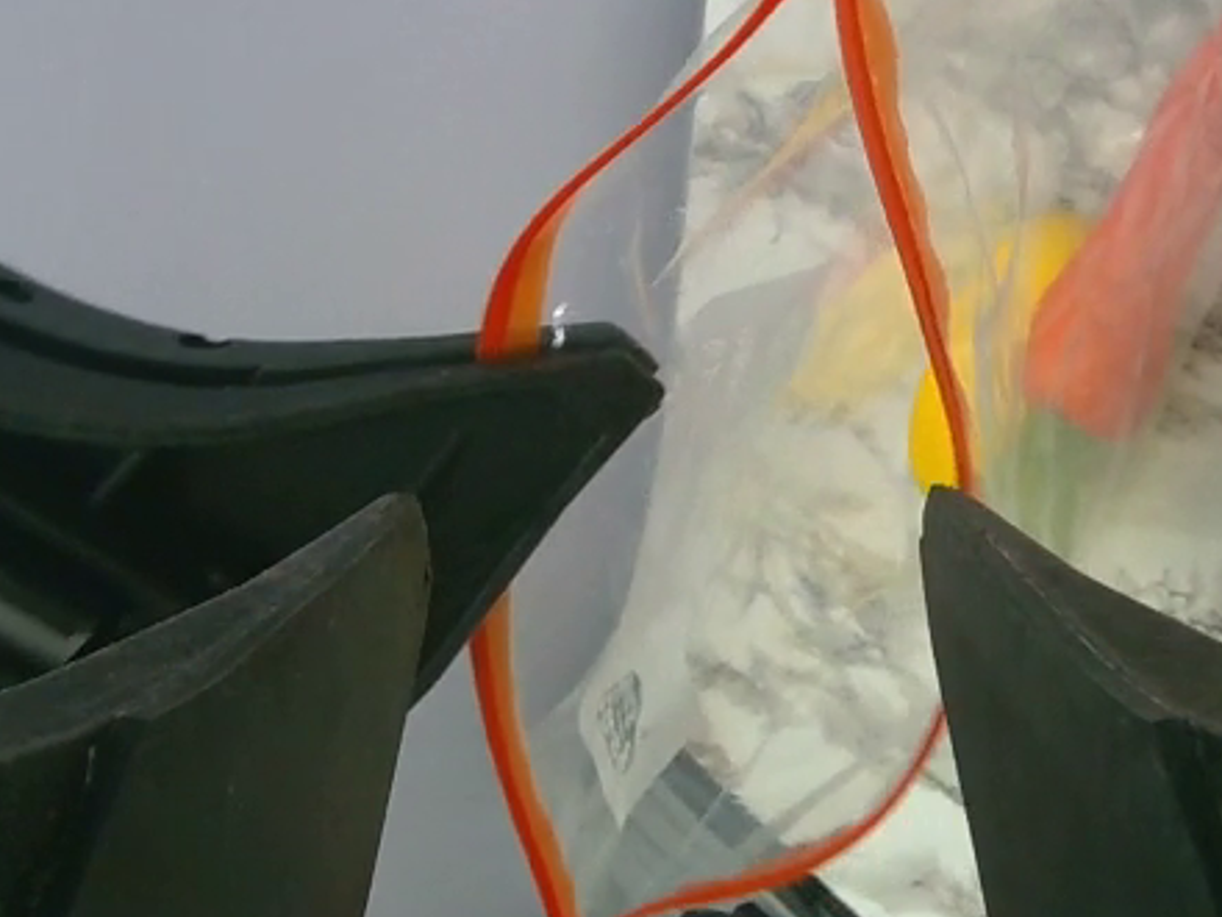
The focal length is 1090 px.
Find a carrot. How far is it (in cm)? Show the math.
Pixel: (1101, 348)
Endpoints: (1072, 421), (1220, 23)
Span in the image = √((1220 − 1072)² + (421 − 23)²) = 425 px
Actual span ≈ 13.5 cm
Distance = focal length × actual span ÷ span in the image = 1090 × 13.5 ÷ 425 = 34.6 cm
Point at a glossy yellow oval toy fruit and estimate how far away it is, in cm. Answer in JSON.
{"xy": [1045, 243], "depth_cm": 35.6}
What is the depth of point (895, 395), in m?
0.483
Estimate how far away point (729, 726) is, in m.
0.599
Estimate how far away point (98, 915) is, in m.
0.070
